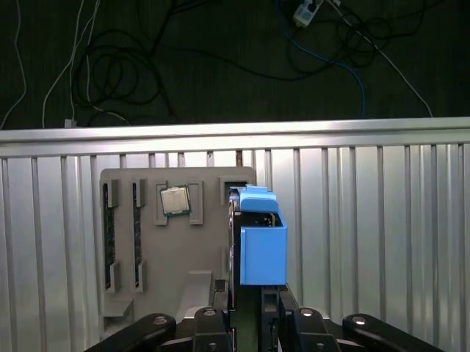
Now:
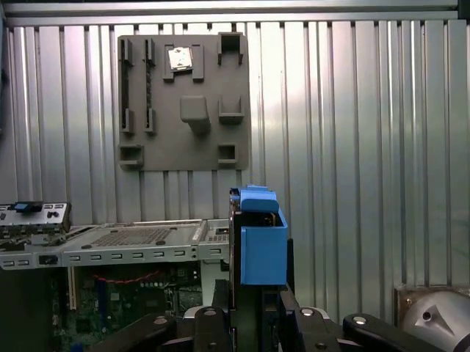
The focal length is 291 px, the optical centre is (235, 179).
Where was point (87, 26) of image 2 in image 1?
[64, 156]
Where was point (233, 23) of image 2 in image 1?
[239, 150]
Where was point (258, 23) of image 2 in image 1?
[267, 149]
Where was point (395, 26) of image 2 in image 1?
[429, 148]
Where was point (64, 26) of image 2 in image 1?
[38, 157]
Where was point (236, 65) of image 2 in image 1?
hidden
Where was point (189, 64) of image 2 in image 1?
[186, 206]
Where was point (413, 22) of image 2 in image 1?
[449, 145]
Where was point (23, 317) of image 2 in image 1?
out of view
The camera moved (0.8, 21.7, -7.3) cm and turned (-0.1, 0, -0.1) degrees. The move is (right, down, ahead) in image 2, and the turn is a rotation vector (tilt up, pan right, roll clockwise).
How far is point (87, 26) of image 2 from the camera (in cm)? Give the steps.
Same point in image 1: (64, 156)
Lens distortion: small
With the camera's turn undone = (64, 156) rotated by (0.1, 0, 0.1) degrees = (64, 155)
Parallax in y = 155 - 26 = 129 px
Pixels from centre = 155 - 179 = -24 px
Depth = (focal length * move down - pixels from centre * move ahead) / parallax = (291 * 21.7 - (-24) * (-7.3)) / 129 = (6314.7 - 175.2) / 129 = 6139.5 / 129 = 47.6 cm
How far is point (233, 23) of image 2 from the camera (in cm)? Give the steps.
Same point in image 1: (239, 150)
Lens distortion: small
With the camera's turn undone = (239, 150) rotated by (0.1, 0, 0.1) degrees = (239, 149)
Parallax in y = 149 - 23 = 126 px
Pixels from centre = 149 - 179 = -30 px
Depth = (focal length * move down - pixels from centre * move ahead) / parallax = (291 * 21.7 - (-30) * (-7.3)) / 126 = (6314.7 - 219) / 126 = 6095.7 / 126 = 48.4 cm
